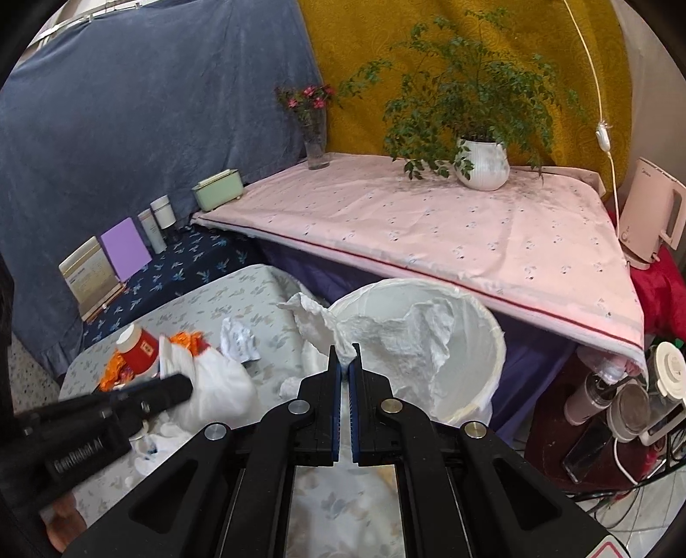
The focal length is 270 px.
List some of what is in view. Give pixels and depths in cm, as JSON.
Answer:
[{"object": "pink-covered shelf", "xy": [430, 231], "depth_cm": 49.1}]

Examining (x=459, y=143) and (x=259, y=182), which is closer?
(x=459, y=143)

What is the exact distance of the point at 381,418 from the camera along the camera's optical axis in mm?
75

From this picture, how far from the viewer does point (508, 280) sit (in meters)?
0.33

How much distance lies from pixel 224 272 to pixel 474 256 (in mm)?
779

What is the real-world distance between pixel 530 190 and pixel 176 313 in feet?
3.10

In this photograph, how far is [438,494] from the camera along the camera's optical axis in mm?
43

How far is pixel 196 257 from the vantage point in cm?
79.4

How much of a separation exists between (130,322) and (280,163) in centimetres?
99.3

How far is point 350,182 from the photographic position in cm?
84.1

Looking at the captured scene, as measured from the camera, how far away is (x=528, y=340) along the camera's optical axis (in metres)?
0.49

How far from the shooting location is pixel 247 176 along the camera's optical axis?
3.744 feet

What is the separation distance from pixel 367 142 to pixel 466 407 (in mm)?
1159

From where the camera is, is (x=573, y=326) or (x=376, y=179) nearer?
(x=573, y=326)

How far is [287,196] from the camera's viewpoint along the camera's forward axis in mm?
860

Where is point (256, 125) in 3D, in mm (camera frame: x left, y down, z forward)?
(395, -705, 1045)

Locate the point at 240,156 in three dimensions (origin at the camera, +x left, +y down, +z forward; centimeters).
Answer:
(46.5, -56.2, 107.2)

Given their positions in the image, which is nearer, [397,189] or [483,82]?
[483,82]
